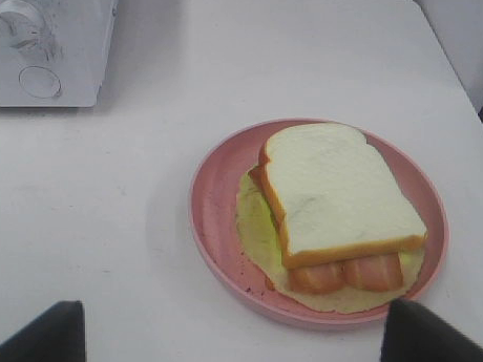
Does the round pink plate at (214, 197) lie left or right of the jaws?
Left.
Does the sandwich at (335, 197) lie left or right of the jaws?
Right.
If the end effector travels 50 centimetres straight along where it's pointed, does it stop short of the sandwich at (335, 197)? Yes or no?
No.
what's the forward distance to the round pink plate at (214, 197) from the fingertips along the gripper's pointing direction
322 millimetres.
